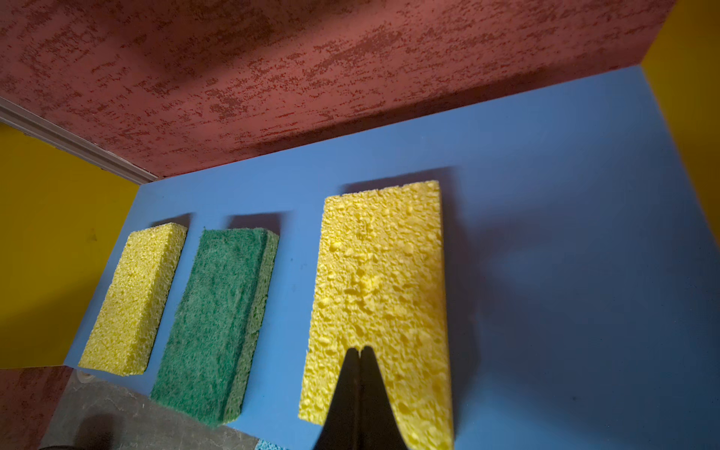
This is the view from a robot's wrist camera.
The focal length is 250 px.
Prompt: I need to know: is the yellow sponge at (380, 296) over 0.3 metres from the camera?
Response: No.

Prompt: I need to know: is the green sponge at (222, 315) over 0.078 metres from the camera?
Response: Yes.

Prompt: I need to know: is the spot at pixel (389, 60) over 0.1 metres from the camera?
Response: Yes.

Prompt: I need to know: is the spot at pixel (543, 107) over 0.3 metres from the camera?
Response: No.

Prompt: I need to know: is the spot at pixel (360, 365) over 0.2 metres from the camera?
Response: No.

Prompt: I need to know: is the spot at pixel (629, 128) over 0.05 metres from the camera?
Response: Yes.

